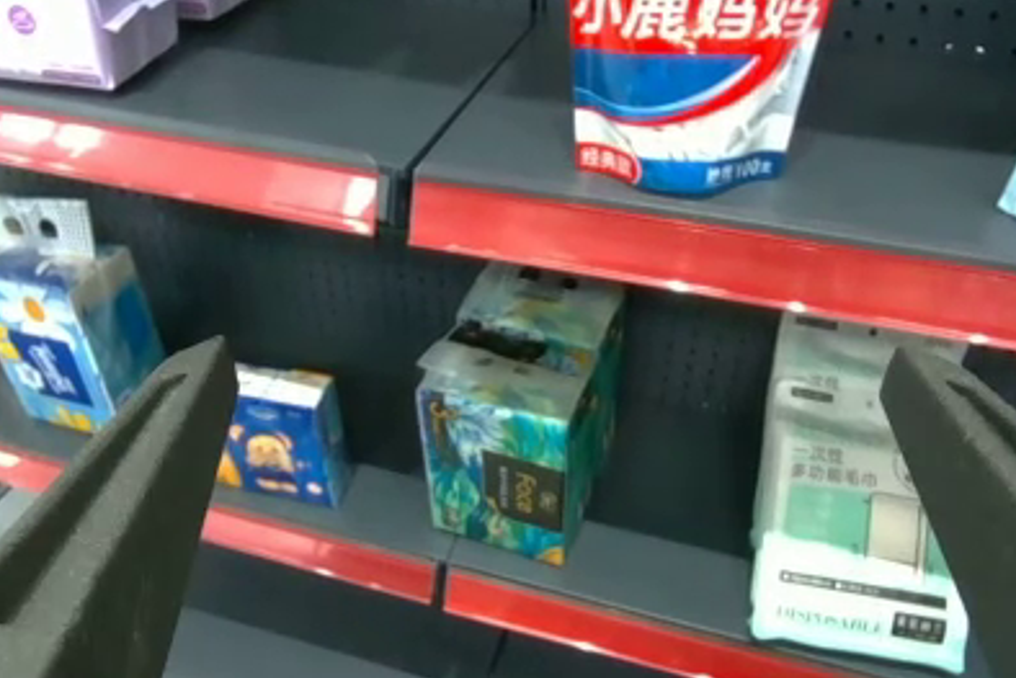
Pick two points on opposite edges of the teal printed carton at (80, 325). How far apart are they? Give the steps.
Real size ~ 14.5 cm
Opposite edges: (2, 360), (143, 297)
Apparent size = sqrt((143 - 2)**2 + (360 - 297)**2) = 154 px
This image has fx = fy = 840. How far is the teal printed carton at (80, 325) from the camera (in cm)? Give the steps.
Distance = focal length * real size / apparent size = 840 * 14.5 / 154 = 79.1 cm
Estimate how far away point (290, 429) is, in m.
0.736
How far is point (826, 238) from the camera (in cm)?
45.9
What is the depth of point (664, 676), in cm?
104.5
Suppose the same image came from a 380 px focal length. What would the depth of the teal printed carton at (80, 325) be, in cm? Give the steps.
Distance = focal length * real size / apparent size = 380 * 14.5 / 154 = 35.8 cm
